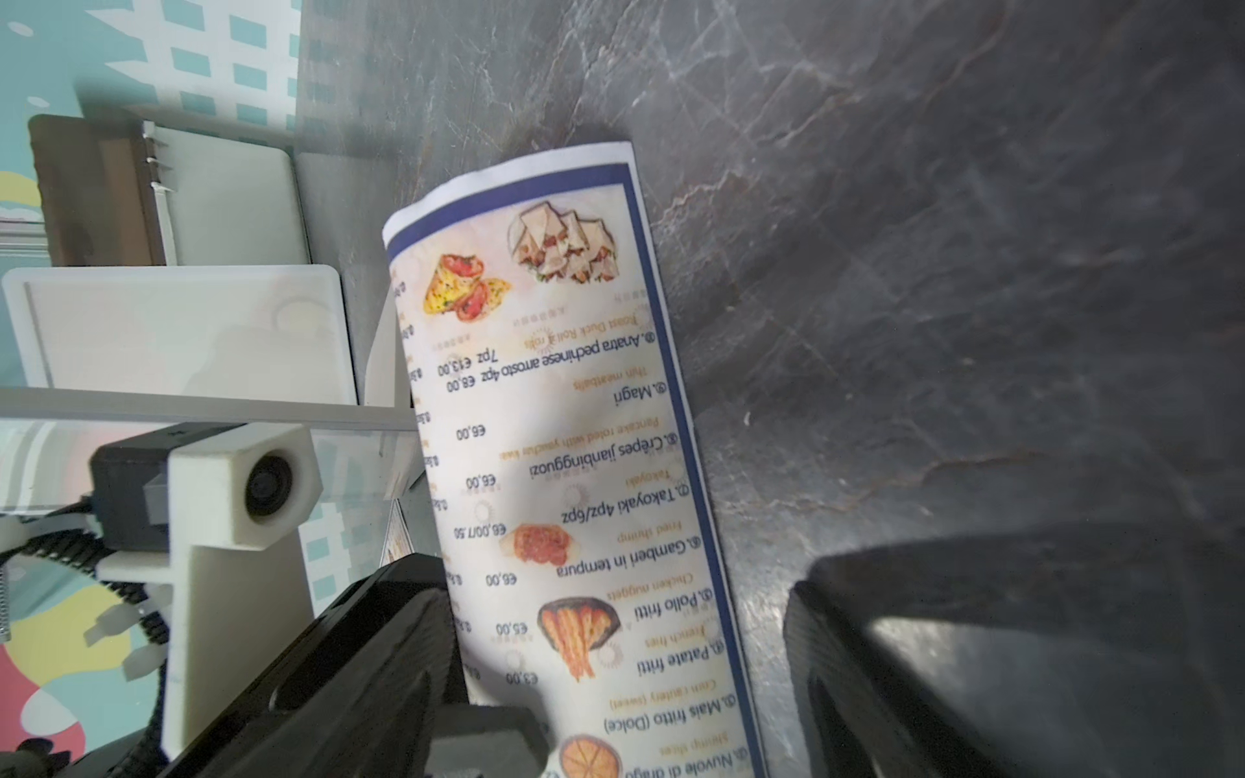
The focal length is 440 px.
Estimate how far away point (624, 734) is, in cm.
10.9
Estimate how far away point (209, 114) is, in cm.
54.3
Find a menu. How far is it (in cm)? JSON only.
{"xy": [594, 620], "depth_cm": 11.0}
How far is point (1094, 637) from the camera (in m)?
0.06
